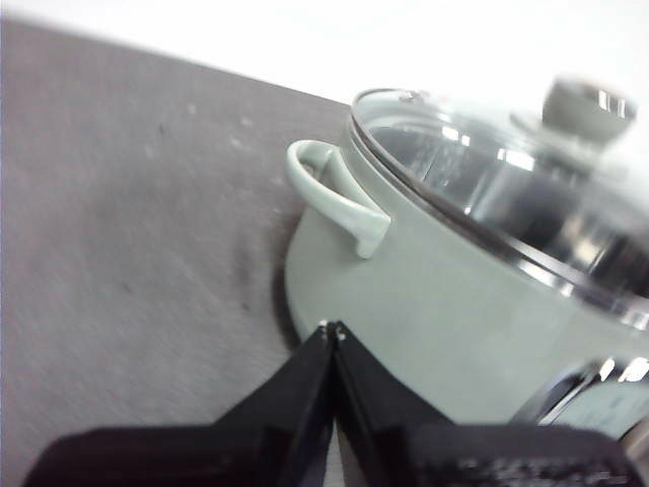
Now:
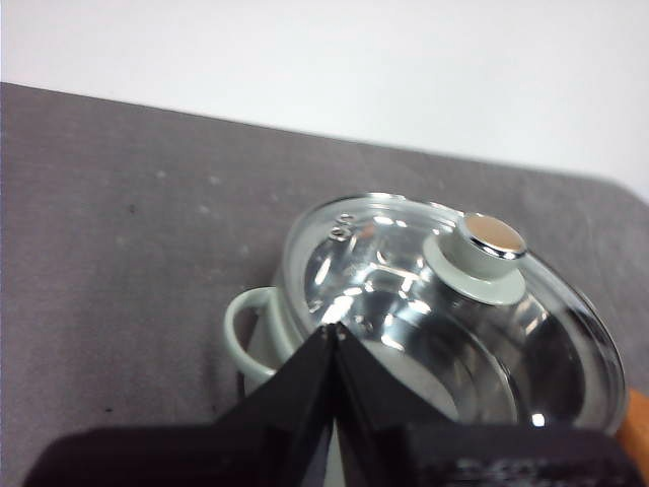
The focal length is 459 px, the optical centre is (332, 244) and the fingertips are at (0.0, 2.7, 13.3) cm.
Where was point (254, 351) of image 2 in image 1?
[297, 246]
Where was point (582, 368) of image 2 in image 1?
out of view
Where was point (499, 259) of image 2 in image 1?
[610, 115]
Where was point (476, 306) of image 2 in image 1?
[579, 177]
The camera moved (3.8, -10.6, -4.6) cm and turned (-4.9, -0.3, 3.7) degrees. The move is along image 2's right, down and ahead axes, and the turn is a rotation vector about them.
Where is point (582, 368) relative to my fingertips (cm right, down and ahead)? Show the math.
In image 1: out of view, so can't triangulate
Estimated depth ≈ 32.0 cm
Right of the camera = (x - centre x) × depth / focal length = (582 - 332) × 32.0 / 459 = 17.4 cm
Down from the camera = (y - centre y) × depth / focal length = (368 - 244) × 32.0 / 459 = 8.6 cm
Offset = (right, down, depth) - fingertips = (17.4, 8.6, 32.0) - (0.0, 2.7, 13.3) = (17.4, 5.9, 18.7) cm
Would the fingertips close on that exact spot? no
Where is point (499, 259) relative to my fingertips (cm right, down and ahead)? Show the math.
In image 1: (610, 115)
Lens distortion: small
With the camera's turn undone = (610, 115) rotated by (4.9, 0.3, -3.7) degrees = (611, 52)
Shift in y = 52 - 259 = -207 px
Pixels from centre = 52 - 244 = -192 px
Depth = (focal length × move down - pixels from centre × move ahead) / shift = (459 × (-10.6) - (-192) × (-4.6)) / (-207) = (-4865.4 - 883.2) / (-207) = -5748.6 / (-207) = 27.8 cm
Right of the camera = (x - centre x) × depth / focal length = (499 - 332) × 27.8 / 459 = 10.1 cm
Down from the camera = (y - centre y) × depth / focal length = (259 - 244) × 27.8 / 459 = 0.9 cm
Offset = (right, down, depth) - fingertips = (10.1, 0.9, 27.8) - (0.0, 2.7, 13.3) = (10.1, -1.8, 14.5) cm
Would the fingertips close on that exact spot? no
